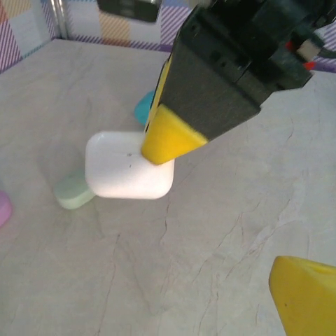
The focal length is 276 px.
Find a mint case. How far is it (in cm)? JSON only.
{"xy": [74, 191], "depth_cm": 32.0}
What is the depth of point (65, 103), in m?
0.506
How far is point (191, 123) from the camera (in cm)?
15.1
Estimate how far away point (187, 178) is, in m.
0.357
